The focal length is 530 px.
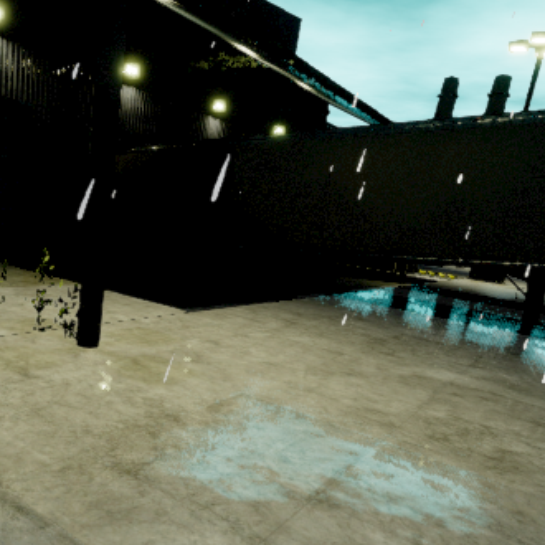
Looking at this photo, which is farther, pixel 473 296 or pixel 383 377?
pixel 473 296

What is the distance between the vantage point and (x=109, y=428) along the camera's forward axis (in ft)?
11.1

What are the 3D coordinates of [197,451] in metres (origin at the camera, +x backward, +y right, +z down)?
(-3.29, -0.49, 1.18)

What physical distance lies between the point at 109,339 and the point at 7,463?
3.06 metres

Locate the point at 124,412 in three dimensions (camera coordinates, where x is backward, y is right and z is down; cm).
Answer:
(-371, -110, 104)

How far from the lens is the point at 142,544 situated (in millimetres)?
2218

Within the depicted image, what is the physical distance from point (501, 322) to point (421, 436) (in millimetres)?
8836

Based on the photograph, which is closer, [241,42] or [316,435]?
[316,435]

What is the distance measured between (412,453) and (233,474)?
1529 millimetres

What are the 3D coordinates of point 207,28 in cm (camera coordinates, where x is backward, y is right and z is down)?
(-1803, -224, -753)

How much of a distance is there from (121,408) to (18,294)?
4.38 metres

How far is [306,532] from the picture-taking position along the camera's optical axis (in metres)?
2.61

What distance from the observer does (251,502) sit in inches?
110

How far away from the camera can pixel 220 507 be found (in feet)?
8.76

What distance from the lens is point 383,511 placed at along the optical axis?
300cm

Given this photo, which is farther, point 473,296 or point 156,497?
point 473,296

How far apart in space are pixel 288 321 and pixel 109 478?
5.96 metres

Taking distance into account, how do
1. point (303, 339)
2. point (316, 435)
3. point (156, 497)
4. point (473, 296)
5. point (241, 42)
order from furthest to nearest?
point (473, 296) > point (241, 42) > point (303, 339) > point (316, 435) > point (156, 497)

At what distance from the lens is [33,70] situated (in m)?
14.4

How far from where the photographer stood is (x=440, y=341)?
894cm

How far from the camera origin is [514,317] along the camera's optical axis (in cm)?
1370

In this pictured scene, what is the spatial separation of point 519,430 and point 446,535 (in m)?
2.44

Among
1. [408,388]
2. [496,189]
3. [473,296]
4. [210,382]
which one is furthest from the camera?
[473,296]
